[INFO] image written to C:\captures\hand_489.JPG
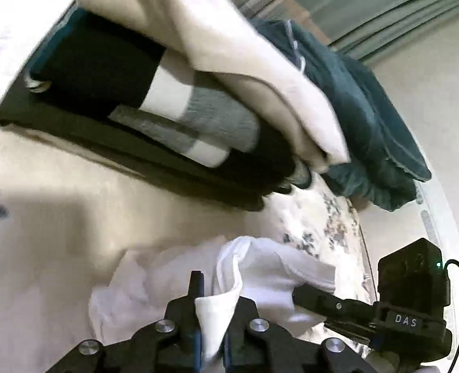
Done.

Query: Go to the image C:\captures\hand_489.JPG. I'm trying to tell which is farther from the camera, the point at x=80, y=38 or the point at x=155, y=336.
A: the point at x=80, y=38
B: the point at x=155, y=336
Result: A
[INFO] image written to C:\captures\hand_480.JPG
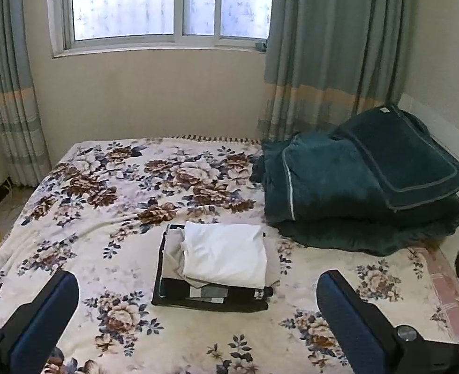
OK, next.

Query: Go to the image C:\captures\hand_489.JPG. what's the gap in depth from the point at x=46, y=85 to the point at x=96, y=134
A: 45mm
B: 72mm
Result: A
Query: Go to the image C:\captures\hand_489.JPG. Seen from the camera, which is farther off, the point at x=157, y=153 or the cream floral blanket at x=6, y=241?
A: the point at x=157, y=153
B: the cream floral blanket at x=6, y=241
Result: A
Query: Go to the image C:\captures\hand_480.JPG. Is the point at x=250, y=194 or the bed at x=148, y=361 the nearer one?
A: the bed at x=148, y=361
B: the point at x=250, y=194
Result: A
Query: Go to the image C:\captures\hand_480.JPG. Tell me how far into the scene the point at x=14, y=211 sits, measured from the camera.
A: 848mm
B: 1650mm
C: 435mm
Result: B
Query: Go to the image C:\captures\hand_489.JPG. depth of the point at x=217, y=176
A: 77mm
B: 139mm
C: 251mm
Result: C
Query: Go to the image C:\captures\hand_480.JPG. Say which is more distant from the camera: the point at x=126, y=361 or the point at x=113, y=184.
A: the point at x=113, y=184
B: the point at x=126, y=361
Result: A
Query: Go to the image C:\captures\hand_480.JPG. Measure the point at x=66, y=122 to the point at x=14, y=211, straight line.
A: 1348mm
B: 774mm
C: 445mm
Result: B
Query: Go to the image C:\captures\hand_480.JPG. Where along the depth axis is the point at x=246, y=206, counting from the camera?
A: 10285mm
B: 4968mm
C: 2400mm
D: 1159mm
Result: D
